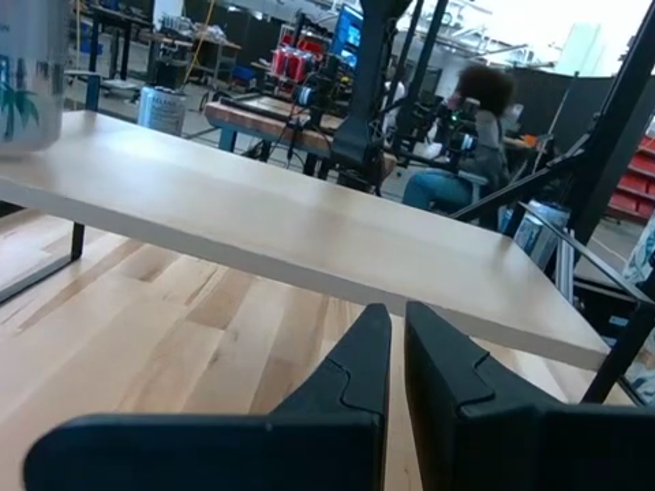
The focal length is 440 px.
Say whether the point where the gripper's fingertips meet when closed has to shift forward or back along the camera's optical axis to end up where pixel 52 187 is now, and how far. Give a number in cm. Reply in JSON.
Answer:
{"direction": "forward", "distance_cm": 12.1}

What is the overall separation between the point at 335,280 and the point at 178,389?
17.9 centimetres

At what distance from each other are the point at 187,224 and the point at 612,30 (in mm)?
4913

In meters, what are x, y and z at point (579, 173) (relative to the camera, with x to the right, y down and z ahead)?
(0.411, -0.117, 0.697)

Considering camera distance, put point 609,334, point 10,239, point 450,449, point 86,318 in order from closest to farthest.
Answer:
point 450,449
point 86,318
point 10,239
point 609,334

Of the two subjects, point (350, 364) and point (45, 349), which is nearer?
point (350, 364)

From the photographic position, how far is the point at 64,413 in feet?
0.945

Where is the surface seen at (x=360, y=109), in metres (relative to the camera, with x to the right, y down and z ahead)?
(0.052, -0.208, 0.677)

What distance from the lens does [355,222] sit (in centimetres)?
31.5

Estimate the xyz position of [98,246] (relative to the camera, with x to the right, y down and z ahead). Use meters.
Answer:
(-0.247, 0.001, 0.493)

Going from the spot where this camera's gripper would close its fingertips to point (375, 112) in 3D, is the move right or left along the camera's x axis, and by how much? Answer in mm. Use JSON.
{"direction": "right", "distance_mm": 60}

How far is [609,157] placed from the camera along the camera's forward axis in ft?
2.230

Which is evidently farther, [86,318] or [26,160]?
[86,318]

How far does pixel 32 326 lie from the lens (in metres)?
0.353

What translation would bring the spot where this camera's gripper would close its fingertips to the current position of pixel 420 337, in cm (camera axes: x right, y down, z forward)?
(0.1, -0.3, -2.6)

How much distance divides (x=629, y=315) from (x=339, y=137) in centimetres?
60.5

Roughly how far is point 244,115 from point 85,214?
1.632 meters

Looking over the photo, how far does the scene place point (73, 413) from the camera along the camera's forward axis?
0.289m

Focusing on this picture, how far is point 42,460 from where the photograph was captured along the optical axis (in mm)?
37

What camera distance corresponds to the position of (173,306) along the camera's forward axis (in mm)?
429

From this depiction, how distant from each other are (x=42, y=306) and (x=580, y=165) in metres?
0.742

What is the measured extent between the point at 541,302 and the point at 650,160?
4.902 metres

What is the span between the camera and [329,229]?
0.287 metres

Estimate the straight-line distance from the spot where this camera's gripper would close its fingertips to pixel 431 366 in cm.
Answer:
3.6

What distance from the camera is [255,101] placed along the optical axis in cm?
217.4

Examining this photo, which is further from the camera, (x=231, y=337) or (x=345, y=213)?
(x=231, y=337)

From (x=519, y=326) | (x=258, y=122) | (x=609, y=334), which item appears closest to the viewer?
(x=519, y=326)
